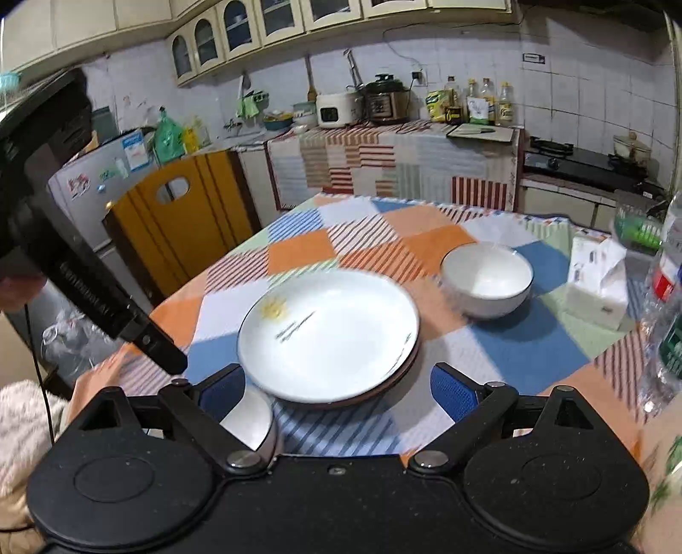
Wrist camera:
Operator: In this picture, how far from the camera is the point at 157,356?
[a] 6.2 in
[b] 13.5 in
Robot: [a] 6.2 in
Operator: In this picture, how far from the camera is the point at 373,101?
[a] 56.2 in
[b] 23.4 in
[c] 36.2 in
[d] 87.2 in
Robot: [a] 56.2 in
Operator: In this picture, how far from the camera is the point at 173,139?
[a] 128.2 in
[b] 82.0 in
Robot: [b] 82.0 in
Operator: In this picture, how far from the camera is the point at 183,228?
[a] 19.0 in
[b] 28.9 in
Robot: [b] 28.9 in
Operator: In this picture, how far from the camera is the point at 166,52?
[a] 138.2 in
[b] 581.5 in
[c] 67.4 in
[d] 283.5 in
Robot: [c] 67.4 in
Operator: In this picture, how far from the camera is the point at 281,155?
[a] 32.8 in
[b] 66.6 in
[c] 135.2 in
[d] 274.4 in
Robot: [b] 66.6 in
